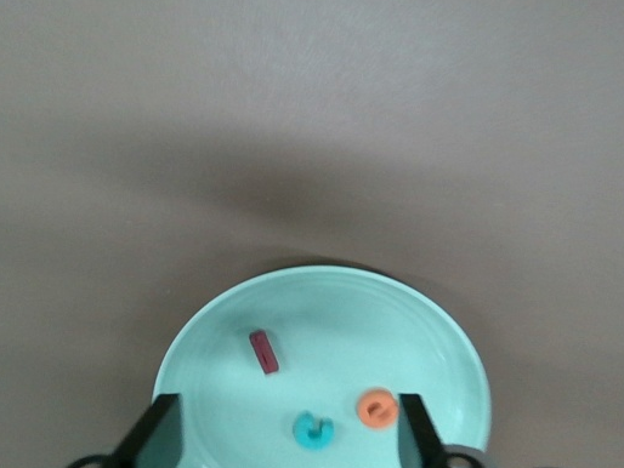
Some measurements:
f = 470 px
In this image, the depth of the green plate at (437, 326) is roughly 27.0 cm.
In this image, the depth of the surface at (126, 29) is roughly 24.3 cm.
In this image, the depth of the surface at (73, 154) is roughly 26.0 cm.
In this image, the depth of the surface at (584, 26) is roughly 24.1 cm.
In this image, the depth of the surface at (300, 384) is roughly 29.3 cm.
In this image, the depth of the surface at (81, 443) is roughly 31.0 cm.
